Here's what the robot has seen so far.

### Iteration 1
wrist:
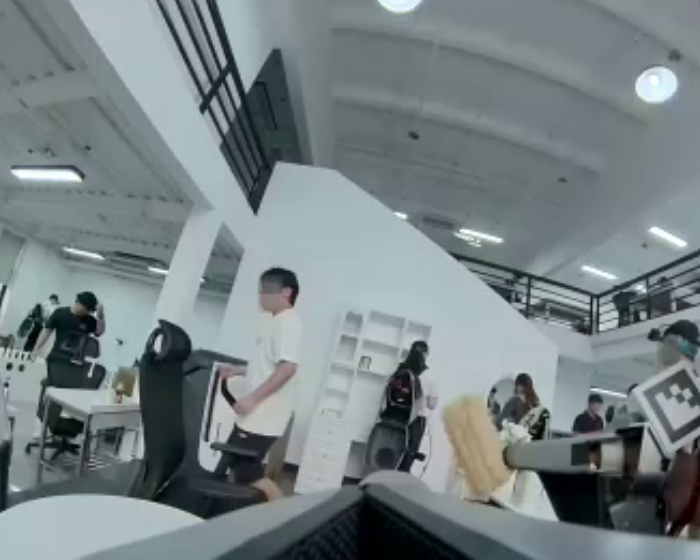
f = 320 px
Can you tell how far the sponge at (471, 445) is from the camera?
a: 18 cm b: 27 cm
b

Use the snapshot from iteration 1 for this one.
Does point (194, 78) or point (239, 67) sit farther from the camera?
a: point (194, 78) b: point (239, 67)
b


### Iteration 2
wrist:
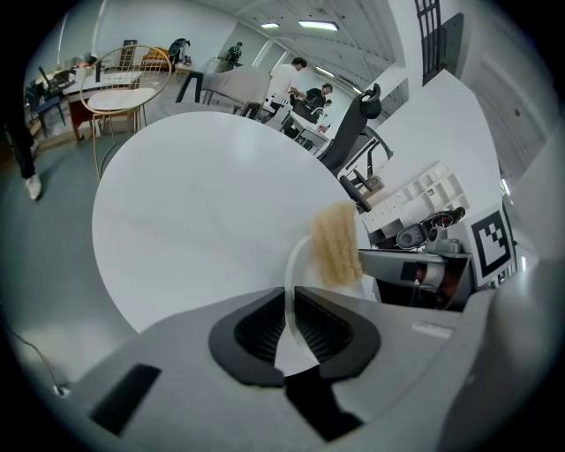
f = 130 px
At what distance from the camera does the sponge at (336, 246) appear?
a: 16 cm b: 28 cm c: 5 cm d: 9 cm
a


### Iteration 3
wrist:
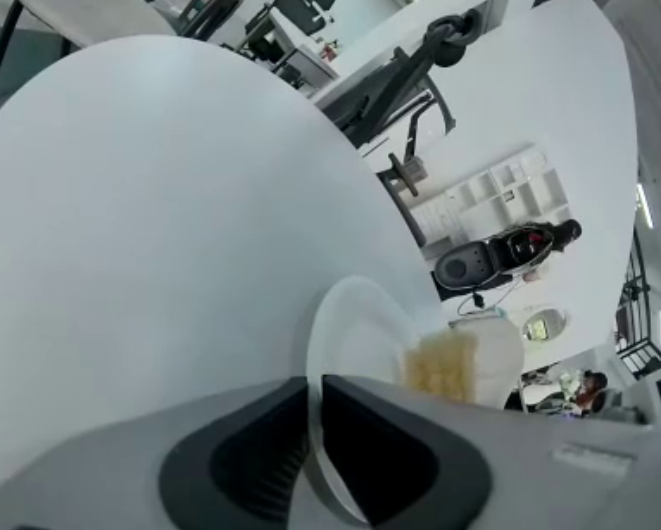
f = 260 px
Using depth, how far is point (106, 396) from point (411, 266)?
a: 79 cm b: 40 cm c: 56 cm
b


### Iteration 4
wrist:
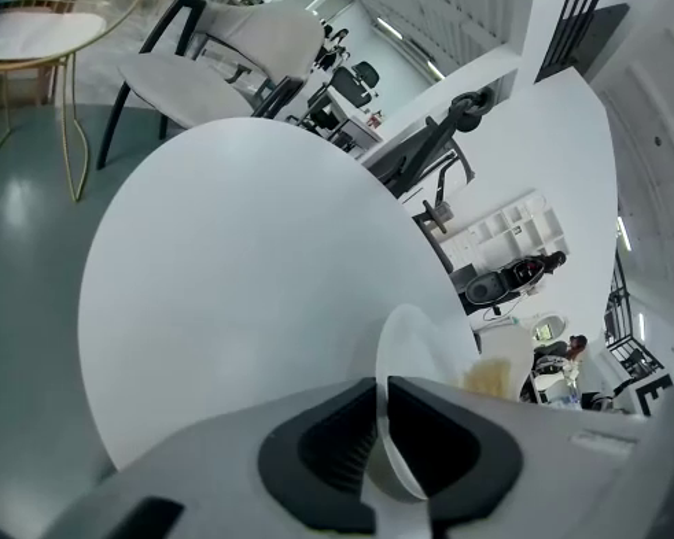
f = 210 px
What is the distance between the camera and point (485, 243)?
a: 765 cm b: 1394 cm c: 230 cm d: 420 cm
c

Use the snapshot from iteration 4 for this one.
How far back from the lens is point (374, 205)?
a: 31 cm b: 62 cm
a

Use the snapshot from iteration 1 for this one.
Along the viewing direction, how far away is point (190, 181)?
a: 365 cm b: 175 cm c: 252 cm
c

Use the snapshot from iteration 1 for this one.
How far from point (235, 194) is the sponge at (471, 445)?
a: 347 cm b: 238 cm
a

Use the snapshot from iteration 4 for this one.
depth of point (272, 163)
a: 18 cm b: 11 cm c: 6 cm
a

